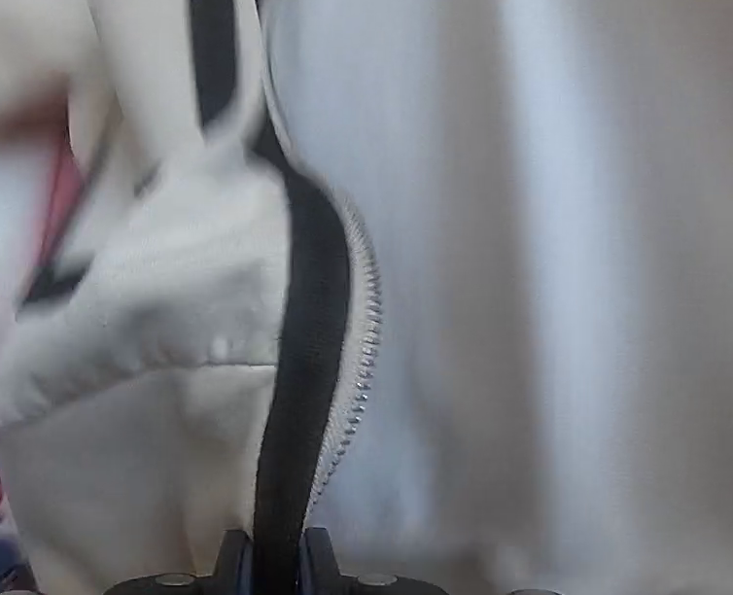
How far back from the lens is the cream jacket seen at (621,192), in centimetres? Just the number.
13.0

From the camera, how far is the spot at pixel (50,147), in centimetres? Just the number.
39.1

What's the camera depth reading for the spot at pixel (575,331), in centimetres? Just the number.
13.1

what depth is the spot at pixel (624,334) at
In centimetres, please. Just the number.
12.4

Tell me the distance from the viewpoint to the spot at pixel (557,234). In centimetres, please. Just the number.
13.8

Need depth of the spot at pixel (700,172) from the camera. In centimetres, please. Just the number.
11.8

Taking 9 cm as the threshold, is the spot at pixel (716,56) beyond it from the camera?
Yes

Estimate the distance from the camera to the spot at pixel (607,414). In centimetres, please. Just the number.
12.3

